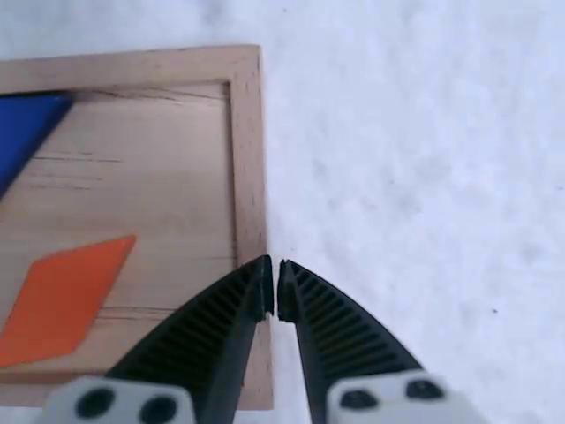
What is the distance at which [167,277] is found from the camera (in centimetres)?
14.3

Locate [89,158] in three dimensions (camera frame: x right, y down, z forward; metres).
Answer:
(-0.068, -0.018, 0.136)

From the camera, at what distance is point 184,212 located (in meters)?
0.138

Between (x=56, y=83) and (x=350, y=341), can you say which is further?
(x=56, y=83)

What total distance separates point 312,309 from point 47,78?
11.2cm

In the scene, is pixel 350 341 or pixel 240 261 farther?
pixel 240 261

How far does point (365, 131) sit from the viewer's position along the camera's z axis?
0.131 metres

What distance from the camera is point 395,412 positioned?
7.1 centimetres

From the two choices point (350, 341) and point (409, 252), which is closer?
point (350, 341)

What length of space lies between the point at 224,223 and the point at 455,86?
88 millimetres

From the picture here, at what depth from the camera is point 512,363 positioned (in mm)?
145

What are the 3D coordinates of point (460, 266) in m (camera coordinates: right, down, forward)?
(0.059, 0.019, 0.139)

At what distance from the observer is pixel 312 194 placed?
0.444ft

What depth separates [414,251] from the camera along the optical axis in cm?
13.8

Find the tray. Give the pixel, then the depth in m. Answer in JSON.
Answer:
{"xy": [249, 132], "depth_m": 0.130}

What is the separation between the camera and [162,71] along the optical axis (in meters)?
0.128

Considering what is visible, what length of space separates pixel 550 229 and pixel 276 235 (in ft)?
0.306

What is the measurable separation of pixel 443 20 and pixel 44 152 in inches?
5.40
